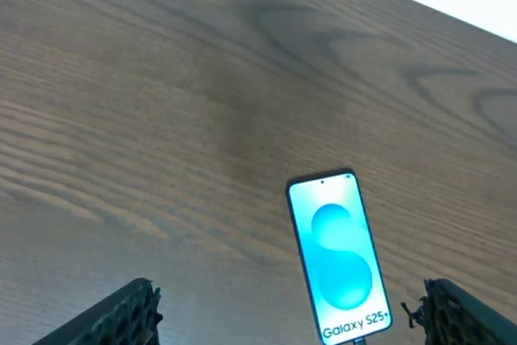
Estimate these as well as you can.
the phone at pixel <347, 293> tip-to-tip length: 6.3 inches
